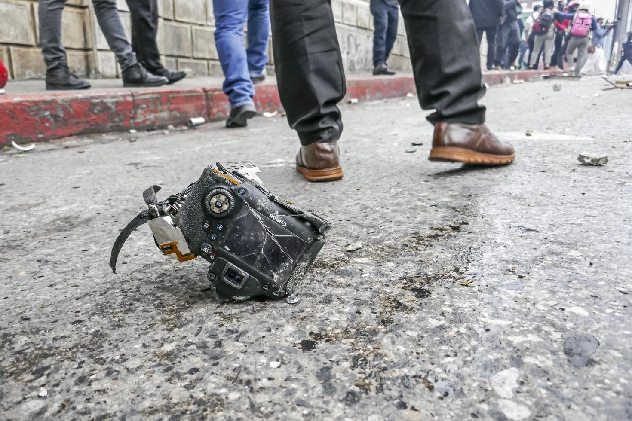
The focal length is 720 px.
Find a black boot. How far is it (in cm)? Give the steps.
Pixel: (141, 77)
Opposite edges: (122, 74), (168, 82)
Apparent span = sqrt((168 - 122)^2 + (82 - 74)^2) = 47 px
Physical span ≈ 30.1 cm
Distance from the camera = focal length * physical span / apparent span = 720 * 30.1 / 47 = 461.1 cm
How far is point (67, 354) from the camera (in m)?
1.850
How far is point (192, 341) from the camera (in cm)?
186.7
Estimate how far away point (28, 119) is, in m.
3.732
